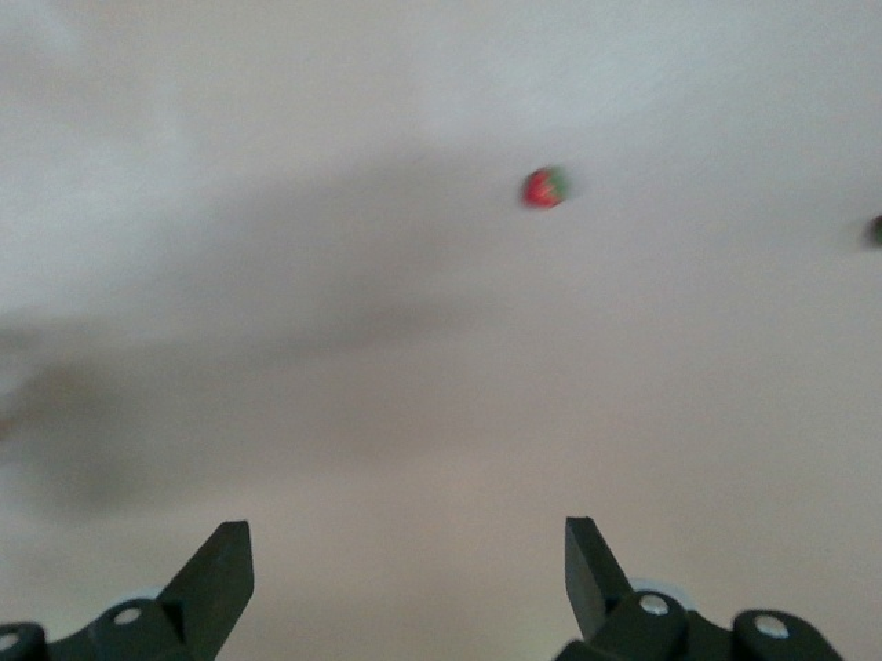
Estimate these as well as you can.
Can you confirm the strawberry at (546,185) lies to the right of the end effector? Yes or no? yes
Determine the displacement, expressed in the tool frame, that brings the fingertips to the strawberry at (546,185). 0.098 m to the right, 0.149 m up and 0.297 m forward
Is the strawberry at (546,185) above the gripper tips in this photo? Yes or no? yes
